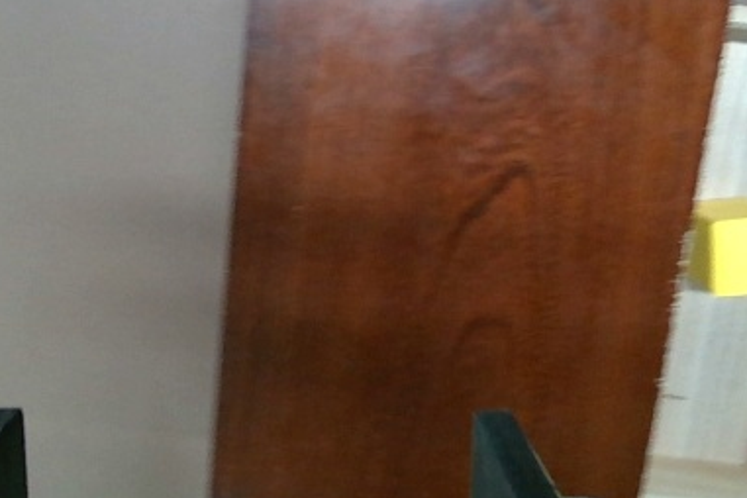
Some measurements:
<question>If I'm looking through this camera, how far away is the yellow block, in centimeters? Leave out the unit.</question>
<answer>45.9</answer>
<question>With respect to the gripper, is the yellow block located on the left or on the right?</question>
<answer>right</answer>
